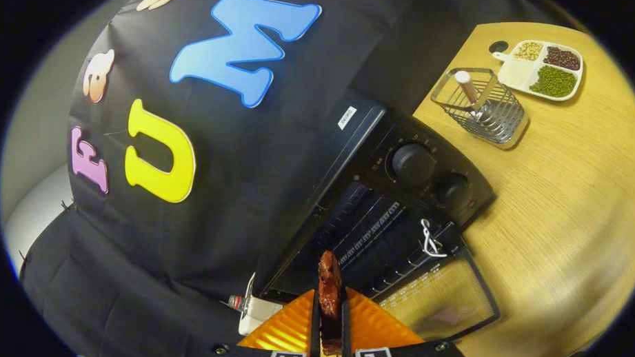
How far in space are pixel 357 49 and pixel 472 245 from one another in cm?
48.2

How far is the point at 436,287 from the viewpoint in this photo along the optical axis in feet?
0.67

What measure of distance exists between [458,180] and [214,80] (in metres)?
0.55

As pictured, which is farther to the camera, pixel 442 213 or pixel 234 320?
pixel 234 320

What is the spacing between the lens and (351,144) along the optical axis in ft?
0.59

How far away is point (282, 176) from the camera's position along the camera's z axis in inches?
22.50

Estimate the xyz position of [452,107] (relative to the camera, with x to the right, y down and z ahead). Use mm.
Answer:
(172, -110, 234)

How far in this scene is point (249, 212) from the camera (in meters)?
0.63

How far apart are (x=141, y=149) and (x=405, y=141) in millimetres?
726

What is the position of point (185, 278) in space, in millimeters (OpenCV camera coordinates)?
(-566, 455, 719)

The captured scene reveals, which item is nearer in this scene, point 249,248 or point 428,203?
point 428,203

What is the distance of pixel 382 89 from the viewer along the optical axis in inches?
17.94

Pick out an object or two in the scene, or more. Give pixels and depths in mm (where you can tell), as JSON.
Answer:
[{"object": "food", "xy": [329, 289], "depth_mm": 110}, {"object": "divided dish", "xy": [541, 69]}, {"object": "wire basket", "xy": [484, 109]}]

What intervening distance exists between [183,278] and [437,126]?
105.4 cm

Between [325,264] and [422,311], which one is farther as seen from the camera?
[422,311]

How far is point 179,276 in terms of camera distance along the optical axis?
2.352 feet

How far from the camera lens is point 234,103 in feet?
1.59

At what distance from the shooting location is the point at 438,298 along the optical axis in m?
0.19
